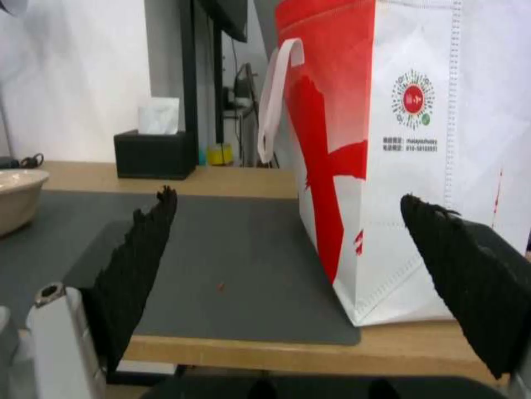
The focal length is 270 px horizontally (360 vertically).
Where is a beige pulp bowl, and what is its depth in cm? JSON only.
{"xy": [21, 184], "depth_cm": 46.5}
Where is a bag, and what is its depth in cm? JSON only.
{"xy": [393, 118], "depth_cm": 28.0}
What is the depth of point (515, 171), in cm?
29.2
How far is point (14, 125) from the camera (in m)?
0.943
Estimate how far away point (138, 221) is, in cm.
9.4
